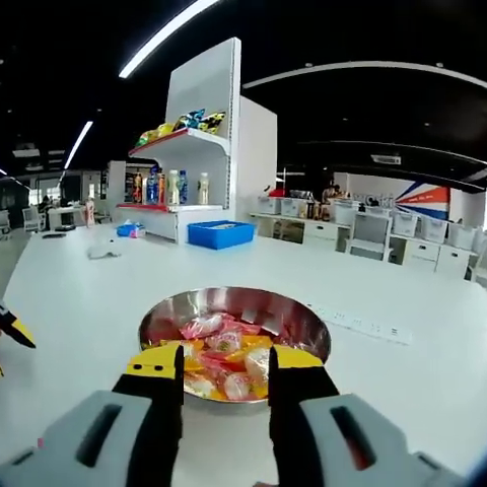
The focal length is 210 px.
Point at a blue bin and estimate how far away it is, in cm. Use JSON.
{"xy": [201, 233], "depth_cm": 91.9}
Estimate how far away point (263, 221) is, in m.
3.090
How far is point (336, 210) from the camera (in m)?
2.005
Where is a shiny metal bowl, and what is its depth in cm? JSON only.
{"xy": [275, 311], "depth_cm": 28.0}
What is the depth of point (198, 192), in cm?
115.4
